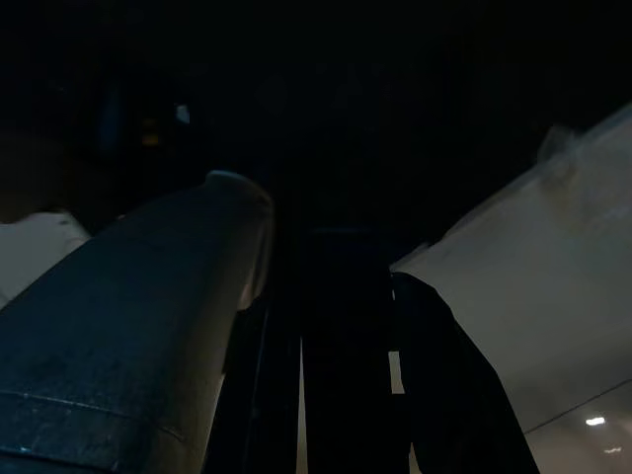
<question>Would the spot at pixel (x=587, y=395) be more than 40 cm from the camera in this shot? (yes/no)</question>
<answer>Yes.</answer>
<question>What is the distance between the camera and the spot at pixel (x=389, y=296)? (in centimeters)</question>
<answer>9.6 cm.</answer>
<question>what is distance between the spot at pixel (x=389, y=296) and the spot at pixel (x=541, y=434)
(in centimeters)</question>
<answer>76.6 cm.</answer>
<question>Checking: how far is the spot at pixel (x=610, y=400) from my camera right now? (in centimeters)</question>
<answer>68.2 cm.</answer>
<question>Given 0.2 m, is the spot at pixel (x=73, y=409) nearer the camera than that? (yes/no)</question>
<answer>Yes.</answer>
